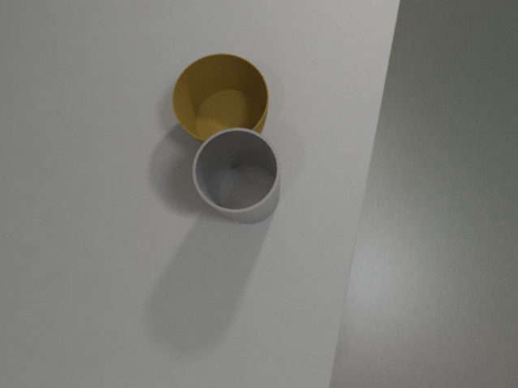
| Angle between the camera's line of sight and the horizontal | 78° |
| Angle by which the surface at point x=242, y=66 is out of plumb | 5° |
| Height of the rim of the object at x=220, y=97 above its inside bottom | 0.077 metres |
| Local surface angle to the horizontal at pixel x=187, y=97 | 82° |
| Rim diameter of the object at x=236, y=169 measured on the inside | 0.087 metres |
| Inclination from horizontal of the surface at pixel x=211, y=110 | 0° |
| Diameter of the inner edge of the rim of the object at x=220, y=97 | 0.121 metres |
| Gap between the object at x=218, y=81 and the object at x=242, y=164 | 0.006 metres |
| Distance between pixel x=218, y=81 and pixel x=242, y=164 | 0.128 metres |
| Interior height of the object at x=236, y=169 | 0.131 metres |
